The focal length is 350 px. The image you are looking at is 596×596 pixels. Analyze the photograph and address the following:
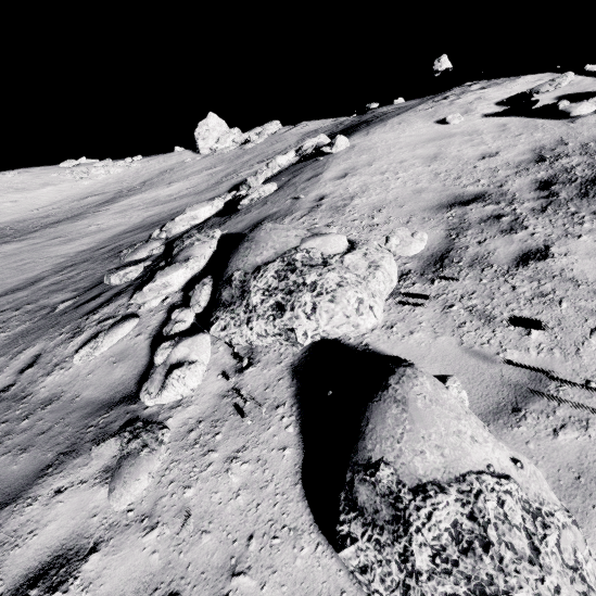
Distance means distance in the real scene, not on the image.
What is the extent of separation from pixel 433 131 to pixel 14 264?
1566 cm

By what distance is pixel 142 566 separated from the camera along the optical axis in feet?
9.12

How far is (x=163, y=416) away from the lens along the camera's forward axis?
4061 mm

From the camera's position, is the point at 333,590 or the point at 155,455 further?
the point at 155,455

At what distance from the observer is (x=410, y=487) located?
2.38 metres

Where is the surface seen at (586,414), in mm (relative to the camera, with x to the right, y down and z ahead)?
(2312, 921, 2761)

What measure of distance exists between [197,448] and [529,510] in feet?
9.16

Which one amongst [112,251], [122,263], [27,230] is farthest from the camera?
[27,230]

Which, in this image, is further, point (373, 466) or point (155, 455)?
point (155, 455)

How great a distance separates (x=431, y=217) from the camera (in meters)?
5.86

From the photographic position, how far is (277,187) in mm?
9816

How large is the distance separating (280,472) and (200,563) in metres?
0.83

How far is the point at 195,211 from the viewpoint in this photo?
10.2 meters

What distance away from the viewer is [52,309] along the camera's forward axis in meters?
8.38

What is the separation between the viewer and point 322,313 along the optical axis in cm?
353

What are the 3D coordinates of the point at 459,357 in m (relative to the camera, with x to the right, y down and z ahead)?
(1.66, 0.60, 3.55)

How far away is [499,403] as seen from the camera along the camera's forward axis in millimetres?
3042

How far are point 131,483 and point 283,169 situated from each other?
37.1 ft

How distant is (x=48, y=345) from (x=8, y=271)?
29.9 feet

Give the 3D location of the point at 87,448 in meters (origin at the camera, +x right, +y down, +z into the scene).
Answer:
(-2.27, 1.62, 3.92)

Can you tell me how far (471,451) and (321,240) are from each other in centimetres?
285

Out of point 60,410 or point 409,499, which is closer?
point 409,499

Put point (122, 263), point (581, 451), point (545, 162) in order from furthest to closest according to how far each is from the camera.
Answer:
1. point (122, 263)
2. point (545, 162)
3. point (581, 451)
